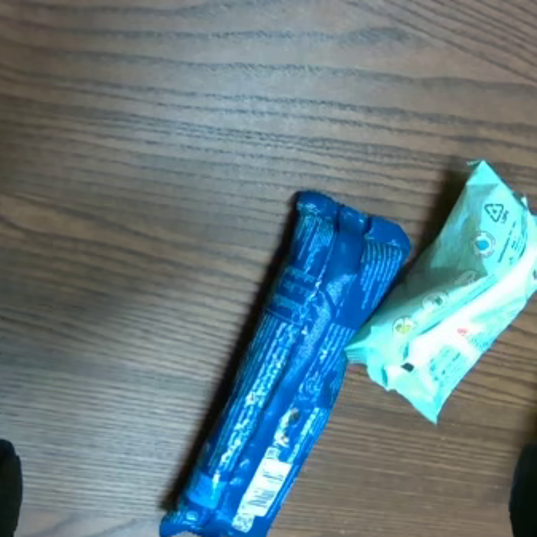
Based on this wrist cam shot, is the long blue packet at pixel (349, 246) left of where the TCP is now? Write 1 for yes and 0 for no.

0

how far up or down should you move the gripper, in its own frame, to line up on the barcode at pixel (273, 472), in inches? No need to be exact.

Down 5 inches.

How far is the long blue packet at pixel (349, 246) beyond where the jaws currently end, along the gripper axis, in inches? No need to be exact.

6 inches.

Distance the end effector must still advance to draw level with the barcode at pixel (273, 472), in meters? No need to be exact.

0.13 meters.

